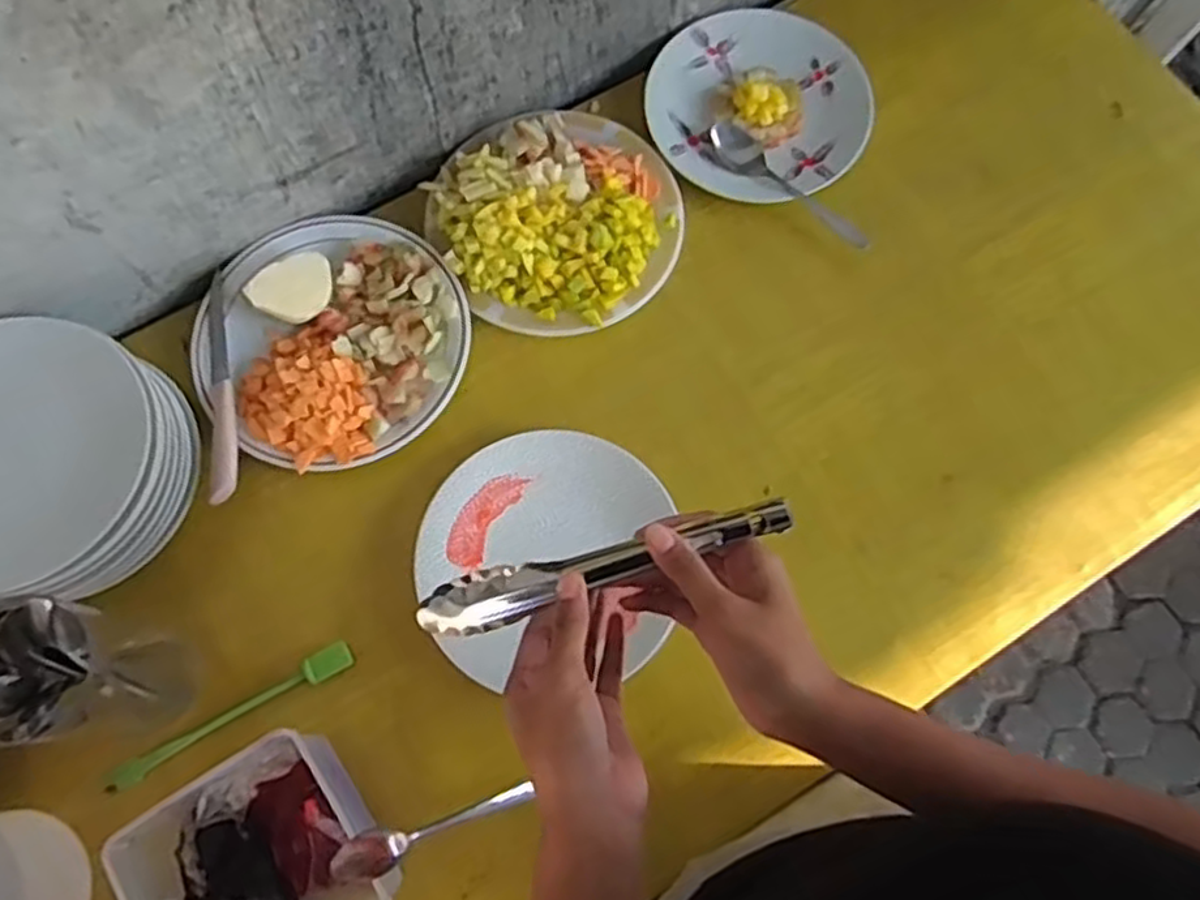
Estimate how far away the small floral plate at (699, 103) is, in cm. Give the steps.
Edge pixels: (643, 105), (875, 105)
Physical size across the line of sight ≈ 21.5 cm
Apparent size = 875 − 643 = 232 px
Focal length ≈ 850 px
Distance = focal length × physical size / apparent size = 850 × 21.5 / 232 = 78.8 cm
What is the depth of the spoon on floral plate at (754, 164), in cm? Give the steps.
Edge pixels: (712, 126), (858, 247)
Physical size across the line of sight ≈ 17.2 cm
Apparent size = √((858 − 712)² + (247 − 126)²) = 190 px
Distance = focal length × physical size / apparent size = 850 × 17.2 / 190 = 76.9 cm
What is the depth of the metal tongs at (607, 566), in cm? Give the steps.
Edge pixels: (415, 619), (793, 523)
Physical size across the line of sight ≈ 21.2 cm
Apparent size = √((793 − 415)² + (619 − 523)²) = 390 px
Distance = focal length × physical size / apparent size = 850 × 21.2 / 390 = 46.2 cm
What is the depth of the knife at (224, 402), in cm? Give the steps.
Edge pixels: (221, 271), (224, 502)
Physical size across the line of sight ≈ 18.7 cm
Apparent size = √((224 − 221)² + (502 − 271)²) = 231 px
Distance = focal length × physical size / apparent size = 850 × 18.7 / 231 = 68.8 cm
